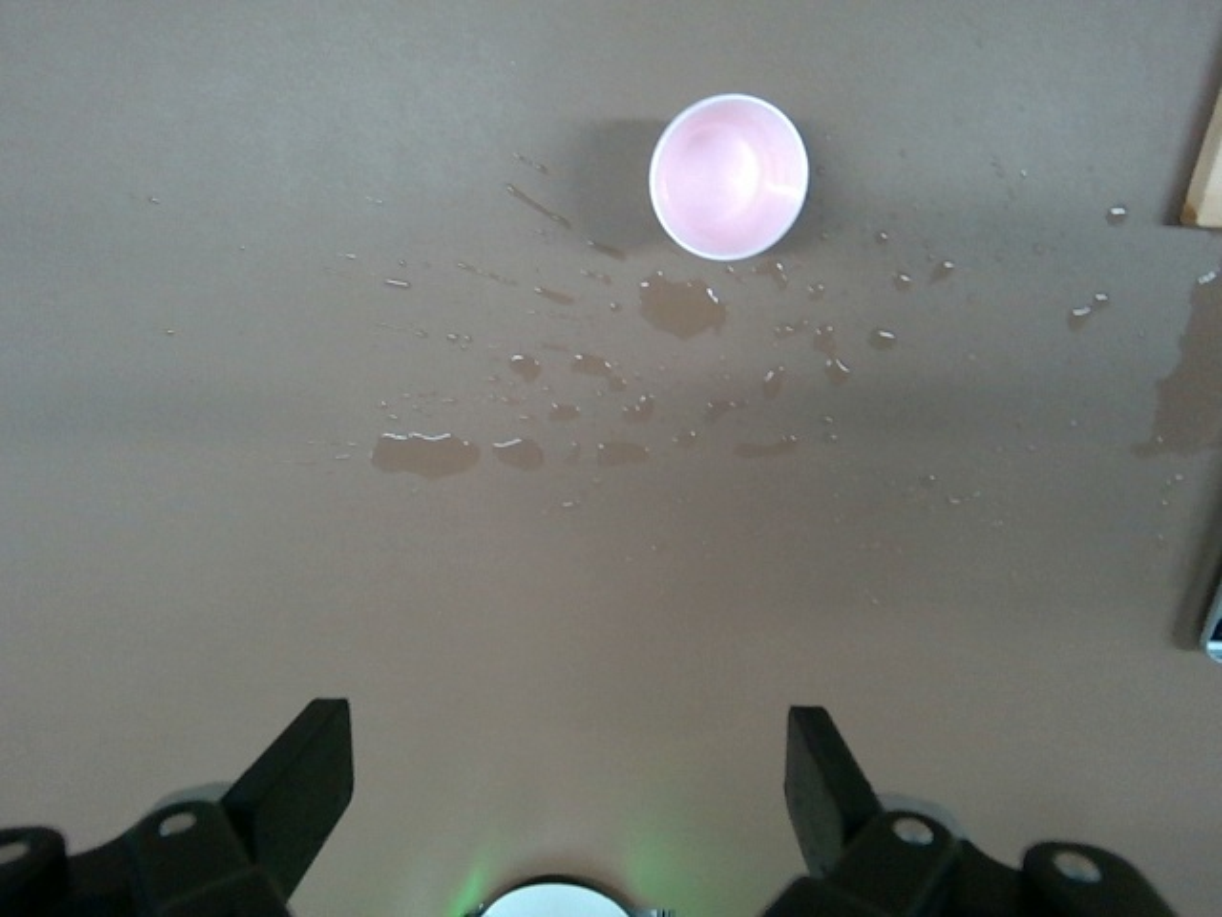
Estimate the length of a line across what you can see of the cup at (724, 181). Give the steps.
True size: about 7.8 cm
Opposite edges: (670, 236), (787, 119)
Apparent size = sqrt((787 - 670)^2 + (236 - 119)^2) = 165 px
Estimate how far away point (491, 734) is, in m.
0.600
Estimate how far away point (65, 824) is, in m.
0.640
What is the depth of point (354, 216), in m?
0.447
